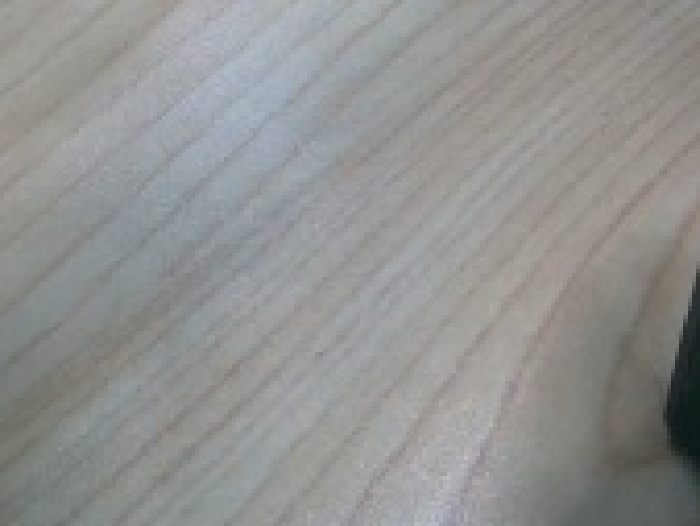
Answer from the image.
[request] I need to know which is nearer the camera, the spot at (639,109) or the spot at (171,428).
[reply] The spot at (171,428)
[request] Tell me the distance from the viewpoint to the spot at (97,55). Round it.
[reply] 11 centimeters
[request] What's the distance from my viewpoint to the spot at (292,105)? Round it.
[reply] 11 centimeters
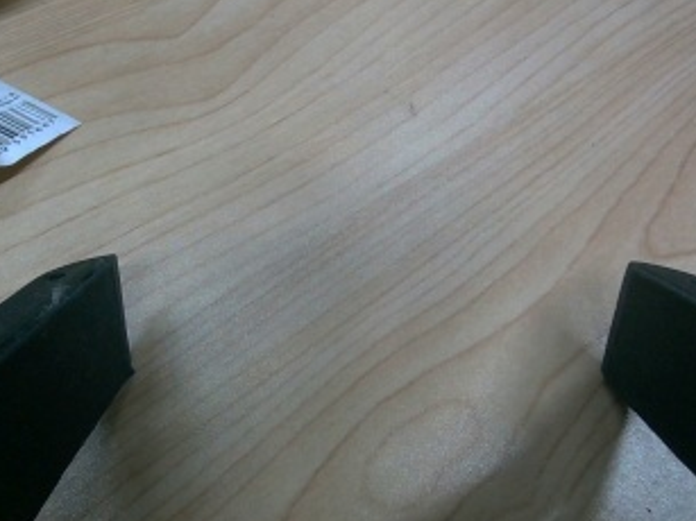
[request] Tell me the distance from the viewpoint to the spot at (395,173). Round it.
[reply] 12 centimeters
[request] What's the distance from my viewpoint to the spot at (325,311)? Round it.
[reply] 10 centimeters
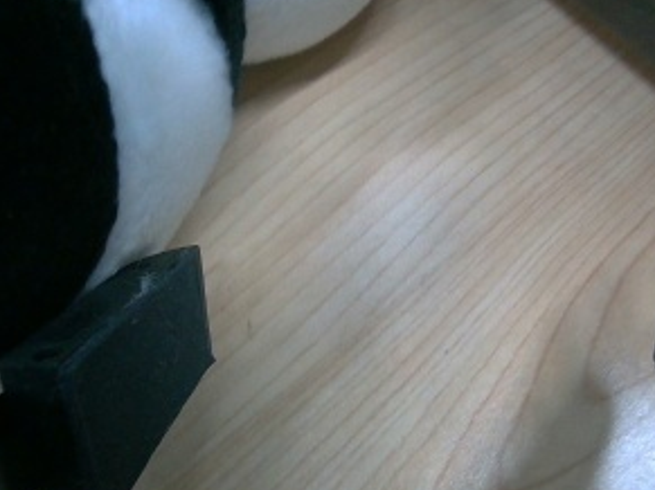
[request] Tell me the distance from the viewpoint to the spot at (640,64). Round it.
[reply] 15 centimeters
[request] What's the distance from my viewpoint to the spot at (559,23)? Round it.
[reply] 16 centimeters
